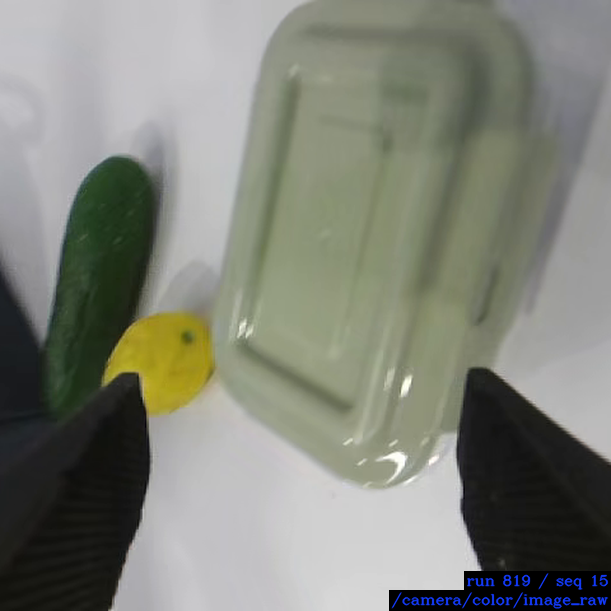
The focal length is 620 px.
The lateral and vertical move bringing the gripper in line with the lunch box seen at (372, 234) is 0.023 m right and 0.010 m up.
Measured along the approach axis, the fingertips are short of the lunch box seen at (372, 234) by 0.073 m.
